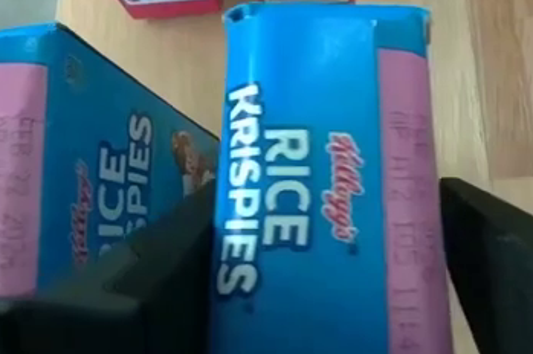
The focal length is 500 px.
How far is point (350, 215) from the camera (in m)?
0.078
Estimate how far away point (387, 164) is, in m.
0.081
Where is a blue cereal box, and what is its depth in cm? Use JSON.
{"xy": [330, 318], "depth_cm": 7.3}
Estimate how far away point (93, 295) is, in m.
0.058
